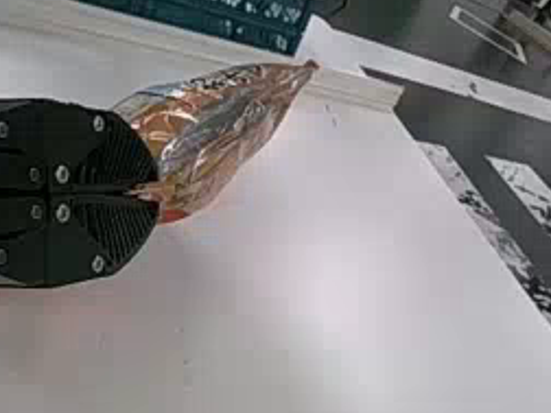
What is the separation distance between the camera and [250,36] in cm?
63.6

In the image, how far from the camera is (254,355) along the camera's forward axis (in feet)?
1.10

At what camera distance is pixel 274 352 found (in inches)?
13.49

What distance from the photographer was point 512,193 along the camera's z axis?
2.55 metres

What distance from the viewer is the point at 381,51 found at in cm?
356.5

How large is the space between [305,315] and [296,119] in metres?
0.31

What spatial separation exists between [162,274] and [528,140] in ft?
11.64

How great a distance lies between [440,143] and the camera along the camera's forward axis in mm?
2670

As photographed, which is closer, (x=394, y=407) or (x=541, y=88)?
(x=394, y=407)

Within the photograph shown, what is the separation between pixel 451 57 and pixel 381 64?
1.29 metres

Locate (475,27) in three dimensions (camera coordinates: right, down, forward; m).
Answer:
(2.559, -2.295, 5.827)

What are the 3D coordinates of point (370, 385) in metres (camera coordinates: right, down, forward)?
(0.071, 0.133, 0.351)

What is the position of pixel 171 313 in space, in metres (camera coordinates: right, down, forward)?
(-0.071, 0.074, 0.337)

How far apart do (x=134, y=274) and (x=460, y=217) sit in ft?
1.34

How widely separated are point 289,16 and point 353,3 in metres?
4.15

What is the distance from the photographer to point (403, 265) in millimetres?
473

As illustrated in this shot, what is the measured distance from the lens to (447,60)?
411.4 cm

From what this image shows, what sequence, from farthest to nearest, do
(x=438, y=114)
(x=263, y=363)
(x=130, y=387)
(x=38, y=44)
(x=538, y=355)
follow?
(x=438, y=114) → (x=38, y=44) → (x=538, y=355) → (x=263, y=363) → (x=130, y=387)

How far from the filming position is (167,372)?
30.4cm

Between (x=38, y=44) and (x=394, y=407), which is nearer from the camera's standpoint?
(x=394, y=407)

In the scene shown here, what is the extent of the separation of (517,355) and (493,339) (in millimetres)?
26

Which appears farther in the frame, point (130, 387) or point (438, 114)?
point (438, 114)

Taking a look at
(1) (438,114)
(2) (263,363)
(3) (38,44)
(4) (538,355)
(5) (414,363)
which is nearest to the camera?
(2) (263,363)
